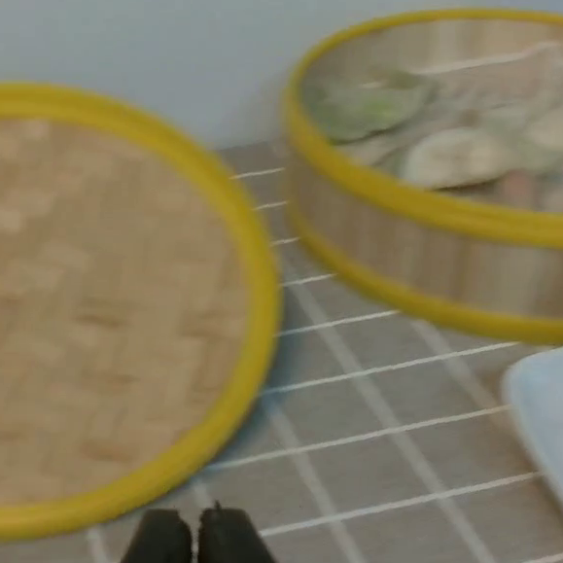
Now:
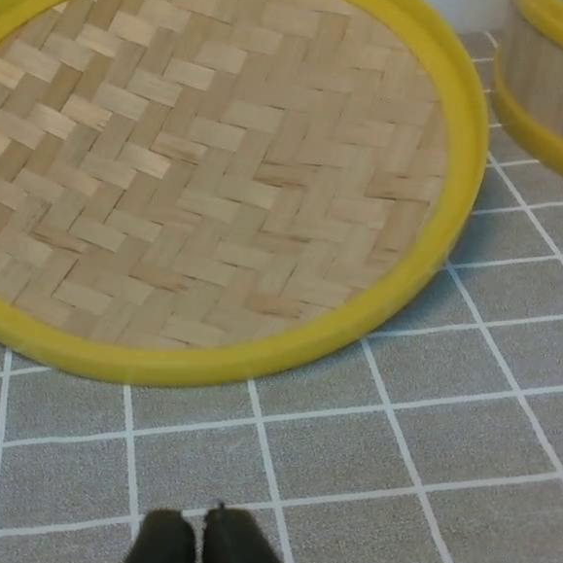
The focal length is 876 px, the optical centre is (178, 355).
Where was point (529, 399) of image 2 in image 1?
[344, 523]
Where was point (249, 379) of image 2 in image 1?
[89, 526]
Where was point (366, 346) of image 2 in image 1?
[195, 481]
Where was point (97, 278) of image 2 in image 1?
out of view
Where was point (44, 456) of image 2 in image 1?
out of view
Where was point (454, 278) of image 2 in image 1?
[269, 403]
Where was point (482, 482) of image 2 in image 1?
out of view
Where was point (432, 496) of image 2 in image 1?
out of view
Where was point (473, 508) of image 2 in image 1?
out of view
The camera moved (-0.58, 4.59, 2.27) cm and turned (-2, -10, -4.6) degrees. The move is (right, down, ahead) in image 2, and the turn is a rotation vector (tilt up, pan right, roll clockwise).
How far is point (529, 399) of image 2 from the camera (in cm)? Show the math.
In image 1: (344, 523)
Lens distortion: small
With the camera's turn undone = (344, 523) rotated by (2, 10, 4.6) degrees = (494, 518)
Disparity in y = 518 − 399 = 119 px
Pixels from centre = 518 − 355 = 163 px
Depth = (focal length × move down − pixels from centre × move ahead) / disparity = (876 × 4.59 − 163 × 2.27) / 119 = (4020.84 − 370.01) / 119 = 3650.83 / 119 = 30.7 cm
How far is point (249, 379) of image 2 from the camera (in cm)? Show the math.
In image 1: (89, 526)
Lens distortion: small
With the camera's turn undone = (89, 526) rotated by (2, 10, 4.6) degrees = (230, 492)
Disparity in y = 492 − 379 = 113 px
Pixels from centre = 492 − 355 = 137 px
Depth = (focal length × move down − pixels from centre × move ahead) / disparity = (876 × 4.59 − 137 × 2.27) / 113 = (4020.84 − 310.99) / 113 = 3709.85 / 113 = 32.8 cm
